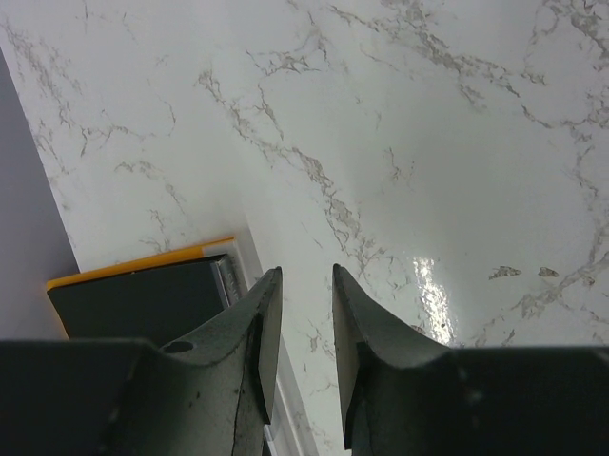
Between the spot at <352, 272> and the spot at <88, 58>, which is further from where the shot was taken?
spot at <88, 58>

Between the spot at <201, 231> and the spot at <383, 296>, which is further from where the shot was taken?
spot at <201, 231>

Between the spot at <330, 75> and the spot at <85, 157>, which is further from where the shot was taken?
spot at <85, 157>

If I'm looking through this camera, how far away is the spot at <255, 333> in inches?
3.4

